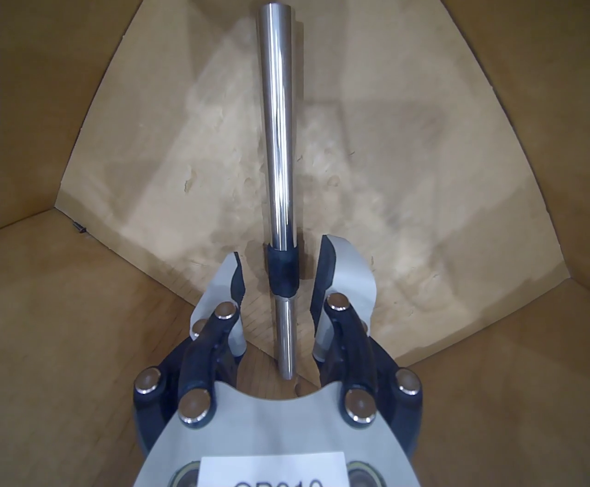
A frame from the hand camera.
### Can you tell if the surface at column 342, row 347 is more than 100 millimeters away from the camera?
Nope

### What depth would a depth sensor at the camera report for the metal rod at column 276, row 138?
Approx. 103 millimeters

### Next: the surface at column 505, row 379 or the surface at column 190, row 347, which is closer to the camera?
The surface at column 190, row 347

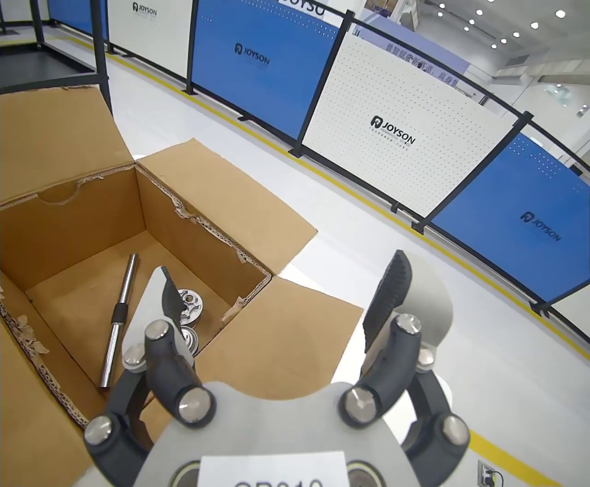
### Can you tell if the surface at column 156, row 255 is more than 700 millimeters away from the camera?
Nope

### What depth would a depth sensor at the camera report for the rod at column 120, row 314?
Approx. 339 millimeters

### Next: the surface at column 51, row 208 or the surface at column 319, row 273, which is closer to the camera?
The surface at column 51, row 208

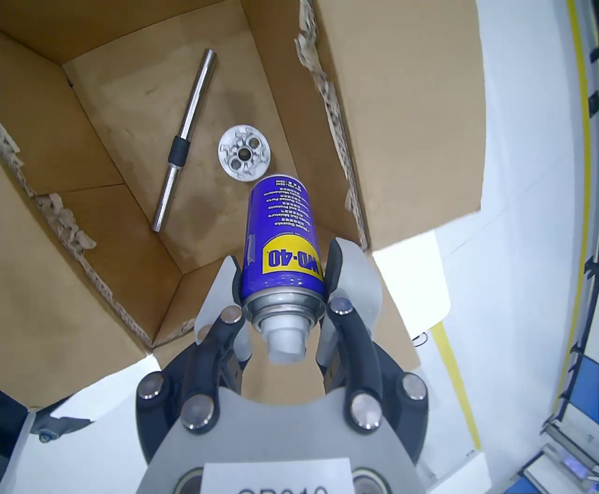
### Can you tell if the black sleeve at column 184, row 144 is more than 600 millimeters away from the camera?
Nope

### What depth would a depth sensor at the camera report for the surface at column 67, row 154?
Approx. 199 millimeters

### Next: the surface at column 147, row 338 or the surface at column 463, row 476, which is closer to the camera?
The surface at column 147, row 338

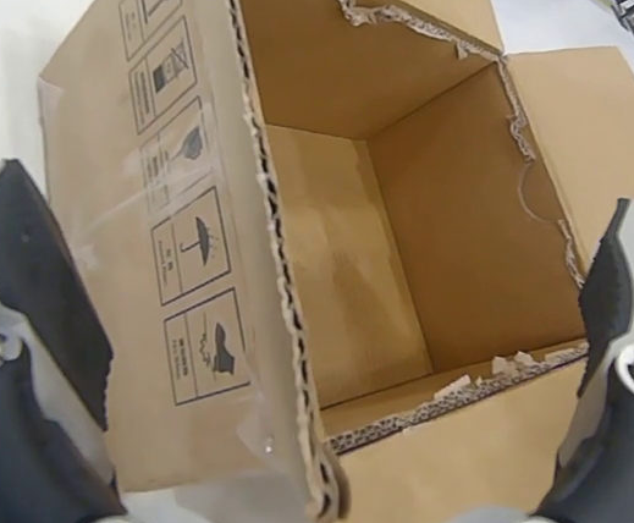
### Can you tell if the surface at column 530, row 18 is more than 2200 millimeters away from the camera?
Yep

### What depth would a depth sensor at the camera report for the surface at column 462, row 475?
Approx. 247 millimeters

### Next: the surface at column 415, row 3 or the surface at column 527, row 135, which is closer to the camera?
The surface at column 415, row 3

